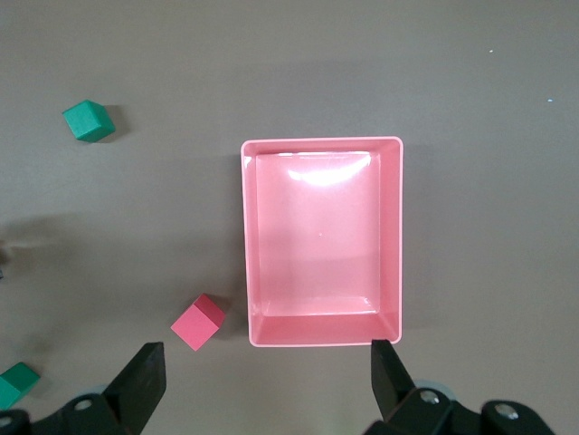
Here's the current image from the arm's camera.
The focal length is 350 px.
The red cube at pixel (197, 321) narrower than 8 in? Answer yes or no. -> Yes
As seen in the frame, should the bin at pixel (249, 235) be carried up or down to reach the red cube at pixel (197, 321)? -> down
